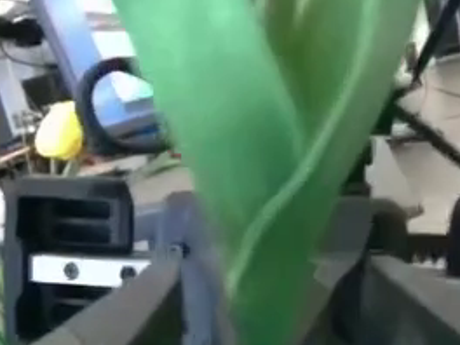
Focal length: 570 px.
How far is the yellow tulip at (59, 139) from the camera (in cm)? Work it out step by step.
True size ≈ 4.3 cm
Edges: (59, 103), (59, 159)
Size in pixels = 159 − 103 = 56 px
Depth = focal length × true size ÷ size in pixels = 570 × 4.3 ÷ 56 = 43.8 cm
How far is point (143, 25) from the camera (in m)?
0.08
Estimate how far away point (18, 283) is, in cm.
18.8
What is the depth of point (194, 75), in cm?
7.8
